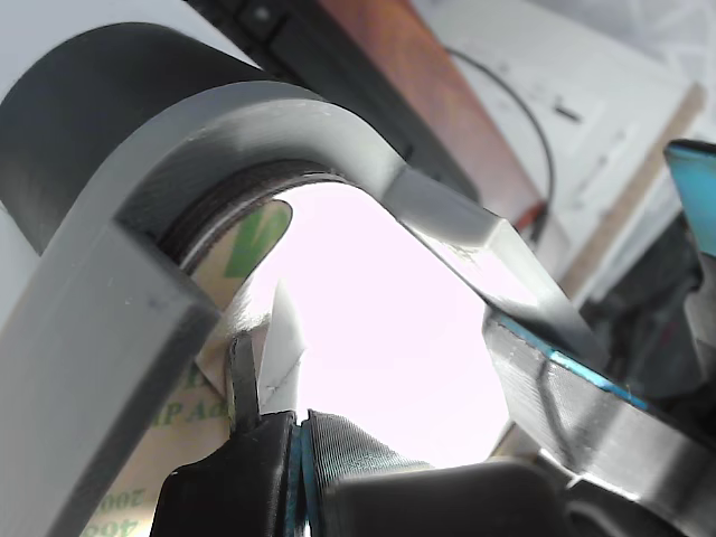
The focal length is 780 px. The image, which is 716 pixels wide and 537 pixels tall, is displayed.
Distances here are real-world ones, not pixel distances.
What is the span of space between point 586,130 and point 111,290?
194.4cm

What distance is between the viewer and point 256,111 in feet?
0.342

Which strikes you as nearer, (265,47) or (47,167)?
(47,167)

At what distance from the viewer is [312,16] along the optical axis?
0.517 m

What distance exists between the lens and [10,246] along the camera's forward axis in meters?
0.137

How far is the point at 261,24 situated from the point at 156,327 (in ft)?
1.439

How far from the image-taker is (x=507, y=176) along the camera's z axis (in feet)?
2.822

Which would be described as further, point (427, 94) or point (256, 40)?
point (427, 94)

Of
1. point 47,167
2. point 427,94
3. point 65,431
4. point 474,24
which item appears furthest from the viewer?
point 474,24

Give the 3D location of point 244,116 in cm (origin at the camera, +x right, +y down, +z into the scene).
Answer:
(-1.7, -2.3, 10.3)

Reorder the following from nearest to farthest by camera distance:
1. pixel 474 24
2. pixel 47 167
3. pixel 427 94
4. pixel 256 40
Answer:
pixel 47 167 < pixel 256 40 < pixel 427 94 < pixel 474 24

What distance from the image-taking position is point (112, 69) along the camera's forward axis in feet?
0.391

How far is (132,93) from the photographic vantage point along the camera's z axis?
0.368ft

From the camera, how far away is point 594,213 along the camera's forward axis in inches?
73.60

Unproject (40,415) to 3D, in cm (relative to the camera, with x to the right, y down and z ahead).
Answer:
(-4.2, 1.7, 8.9)

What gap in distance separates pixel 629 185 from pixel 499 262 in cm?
190.2

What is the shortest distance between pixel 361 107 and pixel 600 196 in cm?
140.5

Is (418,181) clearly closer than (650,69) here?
Yes

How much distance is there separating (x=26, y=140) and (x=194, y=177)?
0.041 m

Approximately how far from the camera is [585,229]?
6.088 ft

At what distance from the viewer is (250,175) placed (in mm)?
107

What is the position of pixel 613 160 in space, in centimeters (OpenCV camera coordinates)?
(63.5, -33.0, 190.7)
